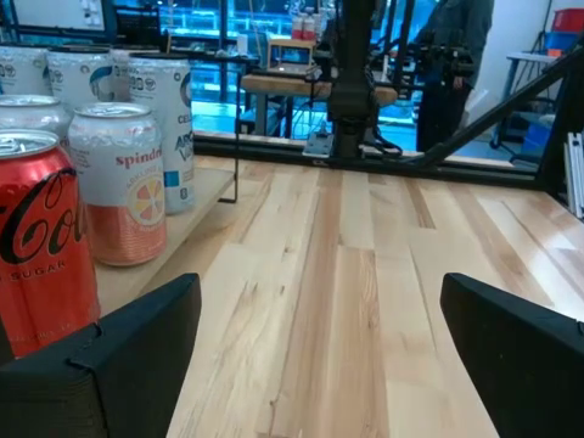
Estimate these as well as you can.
Any idea how far the spot at (11, 164) is from the spot at (529, 209)? (Unit: mm)
709 millimetres
Any idea how far the spot at (69, 307) is from the spot at (194, 247)? (Unit: mm)
226 millimetres
Any idea how far the spot at (365, 29) is from the spot at (512, 138)? (Unit: mm)
3837 millimetres
